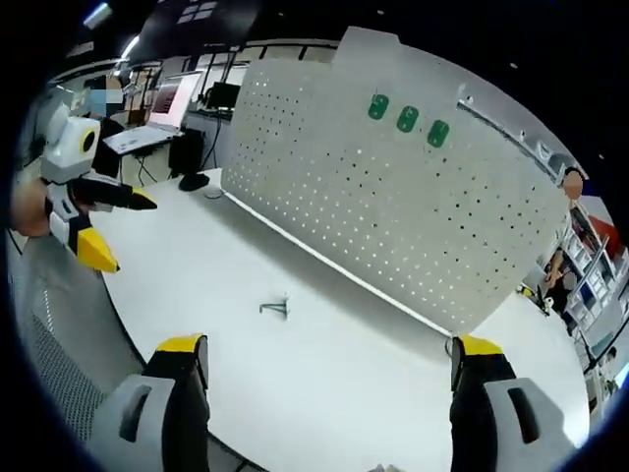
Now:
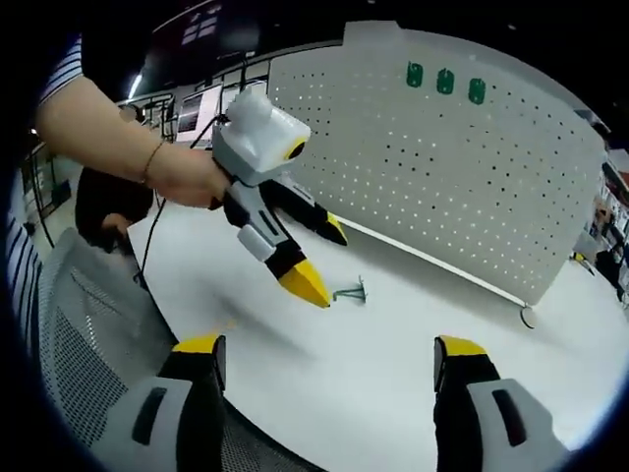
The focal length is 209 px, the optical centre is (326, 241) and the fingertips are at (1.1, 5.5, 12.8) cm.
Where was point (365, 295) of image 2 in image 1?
[287, 310]
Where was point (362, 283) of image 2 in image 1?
[286, 299]
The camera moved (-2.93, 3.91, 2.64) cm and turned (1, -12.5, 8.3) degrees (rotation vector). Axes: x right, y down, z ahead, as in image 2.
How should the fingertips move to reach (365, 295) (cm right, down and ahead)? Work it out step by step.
Same point in image 1: (287, 310)
Lens distortion: too large to triangulate
Depth by eye ≈ 27.0 cm
Right of the camera ≈ 5.1 cm
Down from the camera ≈ 7.3 cm
Offset = (right, down, depth) − fingertips = (5.1, 7.3, 27.0) − (1.1, 5.5, 12.8) = (4.0, 1.8, 14.2) cm
If I closed now, would that point be between the fingertips? no
